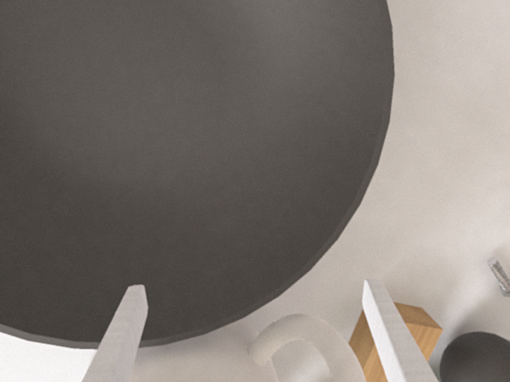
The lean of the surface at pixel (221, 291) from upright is 36°.
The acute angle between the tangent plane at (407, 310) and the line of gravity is 0°.
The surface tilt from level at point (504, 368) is 50°.
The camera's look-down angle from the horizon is 68°.
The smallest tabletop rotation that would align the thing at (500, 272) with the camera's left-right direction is 53°.
